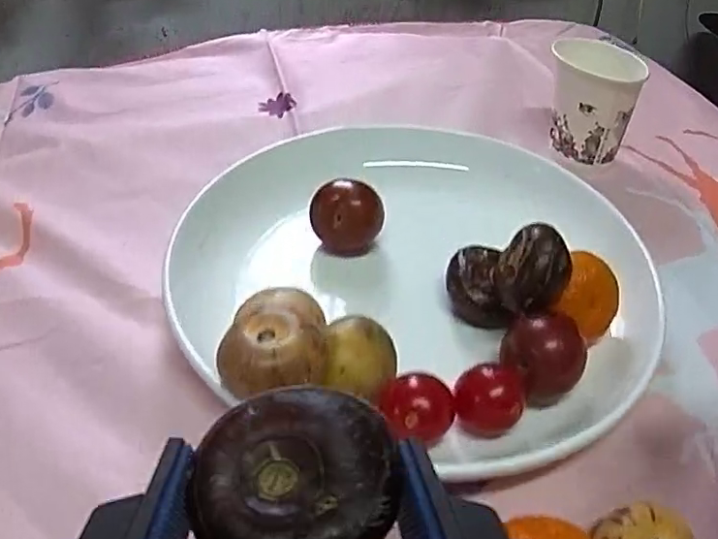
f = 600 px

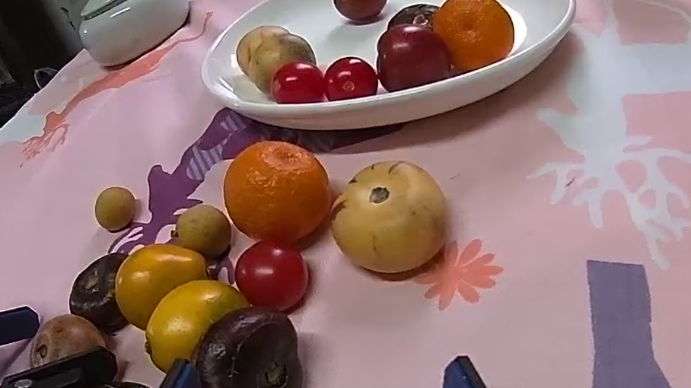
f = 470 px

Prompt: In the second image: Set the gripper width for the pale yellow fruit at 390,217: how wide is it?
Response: 1.8 in.

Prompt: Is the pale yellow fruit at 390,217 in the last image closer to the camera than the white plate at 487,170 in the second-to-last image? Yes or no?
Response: Yes.

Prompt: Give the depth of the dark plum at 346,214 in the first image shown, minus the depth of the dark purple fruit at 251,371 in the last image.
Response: 6.7 in.

